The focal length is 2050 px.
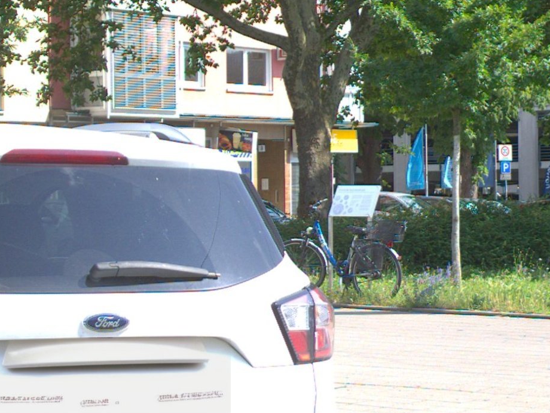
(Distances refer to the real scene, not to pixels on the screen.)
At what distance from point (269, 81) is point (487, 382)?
148 ft

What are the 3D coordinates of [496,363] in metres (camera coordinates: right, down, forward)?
(1.93, 1.35, 17.74)

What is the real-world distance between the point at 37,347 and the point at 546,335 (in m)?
15.2

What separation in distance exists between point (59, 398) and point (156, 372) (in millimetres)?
282

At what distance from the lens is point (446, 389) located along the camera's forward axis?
15.8m

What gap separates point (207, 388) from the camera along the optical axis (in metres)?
5.35

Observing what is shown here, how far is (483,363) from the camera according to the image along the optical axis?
17.7 m

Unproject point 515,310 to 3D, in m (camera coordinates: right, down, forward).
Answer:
(2.65, 1.14, 22.45)

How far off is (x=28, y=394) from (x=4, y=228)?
16.9 inches

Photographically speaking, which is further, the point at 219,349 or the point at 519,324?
the point at 519,324

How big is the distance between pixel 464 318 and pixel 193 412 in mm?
16751

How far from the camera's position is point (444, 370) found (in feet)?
56.6

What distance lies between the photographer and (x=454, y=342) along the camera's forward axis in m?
19.3

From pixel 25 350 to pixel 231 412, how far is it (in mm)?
724

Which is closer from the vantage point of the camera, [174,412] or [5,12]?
[174,412]

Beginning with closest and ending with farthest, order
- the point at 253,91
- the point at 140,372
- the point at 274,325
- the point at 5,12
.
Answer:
the point at 140,372, the point at 274,325, the point at 5,12, the point at 253,91

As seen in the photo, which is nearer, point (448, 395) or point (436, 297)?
point (448, 395)

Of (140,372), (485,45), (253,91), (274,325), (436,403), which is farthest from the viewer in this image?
(253,91)

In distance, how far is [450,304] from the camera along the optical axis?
75.7 ft

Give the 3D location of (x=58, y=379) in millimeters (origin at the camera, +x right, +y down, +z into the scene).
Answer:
(-533, 424, 5091)

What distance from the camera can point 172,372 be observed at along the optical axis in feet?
17.0

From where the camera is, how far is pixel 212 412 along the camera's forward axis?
538 cm

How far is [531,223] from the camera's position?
37.4m
